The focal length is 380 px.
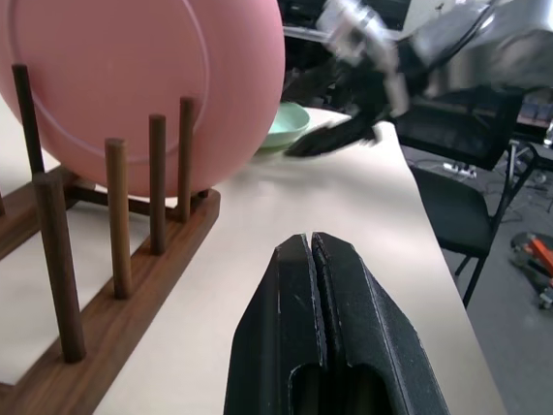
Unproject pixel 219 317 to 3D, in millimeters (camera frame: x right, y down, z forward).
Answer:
(-31, 60, 207)

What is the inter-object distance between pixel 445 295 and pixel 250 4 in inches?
8.62

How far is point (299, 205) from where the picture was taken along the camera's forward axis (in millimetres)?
337

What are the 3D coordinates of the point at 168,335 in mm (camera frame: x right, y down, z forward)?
(-54, 64, 191)

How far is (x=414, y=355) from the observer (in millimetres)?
63

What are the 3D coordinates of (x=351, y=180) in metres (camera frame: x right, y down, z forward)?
(0.078, -0.028, 0.400)

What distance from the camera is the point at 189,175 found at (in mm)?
236

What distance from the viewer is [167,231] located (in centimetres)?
23.6

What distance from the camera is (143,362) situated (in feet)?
0.572

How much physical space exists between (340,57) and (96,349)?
30.5 cm

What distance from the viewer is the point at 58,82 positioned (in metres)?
0.228

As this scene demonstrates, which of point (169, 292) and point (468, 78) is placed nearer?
point (169, 292)

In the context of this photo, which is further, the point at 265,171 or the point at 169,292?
the point at 265,171

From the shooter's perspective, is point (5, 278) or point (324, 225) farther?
point (324, 225)

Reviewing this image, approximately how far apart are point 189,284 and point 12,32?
0.585ft

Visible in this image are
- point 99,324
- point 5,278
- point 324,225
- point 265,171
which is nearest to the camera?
point 99,324

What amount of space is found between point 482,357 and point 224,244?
0.173 meters

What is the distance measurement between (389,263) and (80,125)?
0.231 m

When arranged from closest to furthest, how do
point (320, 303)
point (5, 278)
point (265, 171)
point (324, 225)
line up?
point (320, 303), point (5, 278), point (324, 225), point (265, 171)

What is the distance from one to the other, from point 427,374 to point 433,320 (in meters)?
0.195

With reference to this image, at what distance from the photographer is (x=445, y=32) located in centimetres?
34.8

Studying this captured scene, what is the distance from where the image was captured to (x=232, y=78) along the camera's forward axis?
210 mm

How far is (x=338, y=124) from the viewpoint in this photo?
0.384 meters
